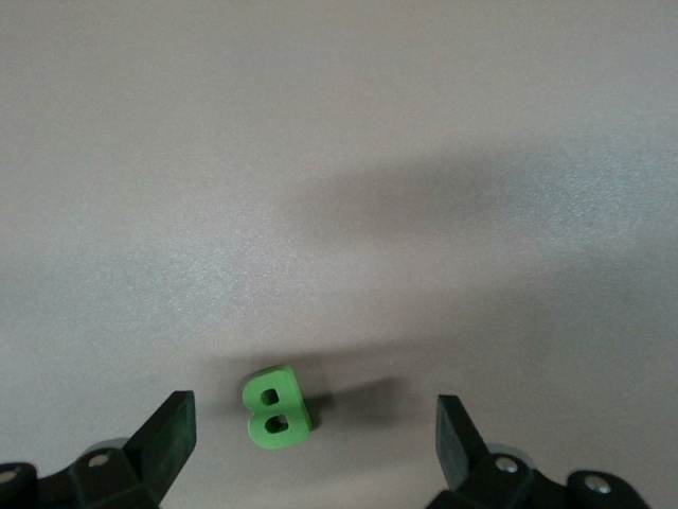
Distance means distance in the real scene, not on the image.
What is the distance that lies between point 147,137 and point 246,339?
0.09 metres

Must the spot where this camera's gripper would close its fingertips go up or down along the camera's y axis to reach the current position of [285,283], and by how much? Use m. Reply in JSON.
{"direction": "up", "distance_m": 0.052}

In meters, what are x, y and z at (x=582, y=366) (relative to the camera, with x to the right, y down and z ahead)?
(0.097, 0.043, 0.165)

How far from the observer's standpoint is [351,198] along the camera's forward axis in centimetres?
16.6

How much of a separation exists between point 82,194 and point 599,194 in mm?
212

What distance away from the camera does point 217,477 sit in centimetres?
17.5

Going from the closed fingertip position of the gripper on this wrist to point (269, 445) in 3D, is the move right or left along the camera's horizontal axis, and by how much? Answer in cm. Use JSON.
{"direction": "left", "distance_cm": 1.9}

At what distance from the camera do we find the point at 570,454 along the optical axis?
16.7 cm

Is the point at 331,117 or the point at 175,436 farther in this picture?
the point at 331,117

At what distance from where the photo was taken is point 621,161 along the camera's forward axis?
0.16 meters

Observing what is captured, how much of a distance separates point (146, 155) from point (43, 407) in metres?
0.12

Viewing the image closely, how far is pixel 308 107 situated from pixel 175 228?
0.07 meters

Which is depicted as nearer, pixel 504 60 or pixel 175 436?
pixel 175 436

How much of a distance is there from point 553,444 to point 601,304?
6.1 cm

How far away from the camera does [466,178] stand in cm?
16.4

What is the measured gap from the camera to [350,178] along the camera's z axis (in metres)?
0.17

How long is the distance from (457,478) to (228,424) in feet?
0.32

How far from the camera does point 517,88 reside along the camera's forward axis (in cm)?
16.1

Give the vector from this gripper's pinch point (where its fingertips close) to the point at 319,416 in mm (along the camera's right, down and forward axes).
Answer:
(1, 3, 7)

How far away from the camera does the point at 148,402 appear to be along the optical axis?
0.17 m

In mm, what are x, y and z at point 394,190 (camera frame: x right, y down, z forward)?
(21, -28, 165)

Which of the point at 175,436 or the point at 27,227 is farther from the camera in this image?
the point at 27,227

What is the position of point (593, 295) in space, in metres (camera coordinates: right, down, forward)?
(0.101, 0.015, 0.164)

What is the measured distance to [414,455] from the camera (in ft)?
0.56

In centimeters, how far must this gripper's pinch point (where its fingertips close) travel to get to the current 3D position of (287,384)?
1.7
